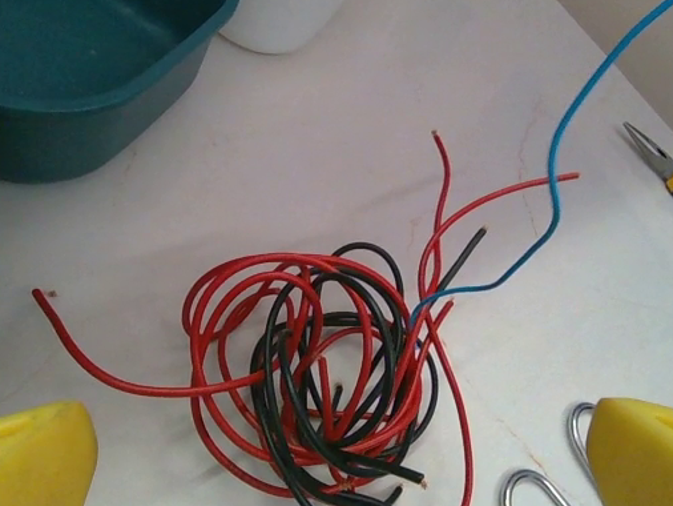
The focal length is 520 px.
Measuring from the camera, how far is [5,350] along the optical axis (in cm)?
19.4

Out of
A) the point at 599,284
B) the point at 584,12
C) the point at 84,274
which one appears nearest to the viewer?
the point at 84,274

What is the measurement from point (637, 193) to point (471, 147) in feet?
0.59

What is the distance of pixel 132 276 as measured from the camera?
0.750 ft

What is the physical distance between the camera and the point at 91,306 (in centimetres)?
21.5

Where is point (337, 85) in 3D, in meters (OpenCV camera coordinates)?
(0.000, -0.114, 0.353)

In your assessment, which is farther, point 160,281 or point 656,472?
point 160,281

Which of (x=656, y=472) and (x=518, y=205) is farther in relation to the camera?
(x=518, y=205)

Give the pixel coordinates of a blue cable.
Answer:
(552, 183)

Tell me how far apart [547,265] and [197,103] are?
248mm

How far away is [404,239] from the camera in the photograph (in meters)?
0.31

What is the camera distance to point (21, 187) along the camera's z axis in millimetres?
226

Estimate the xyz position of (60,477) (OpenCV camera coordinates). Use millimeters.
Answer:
(-45, 37, 86)

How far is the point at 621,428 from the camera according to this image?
0.09 metres

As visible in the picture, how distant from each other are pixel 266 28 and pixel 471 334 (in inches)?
8.51

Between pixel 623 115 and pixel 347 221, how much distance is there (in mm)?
382

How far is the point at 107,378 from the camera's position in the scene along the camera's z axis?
0.18 m

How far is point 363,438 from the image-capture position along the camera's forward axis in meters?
0.20
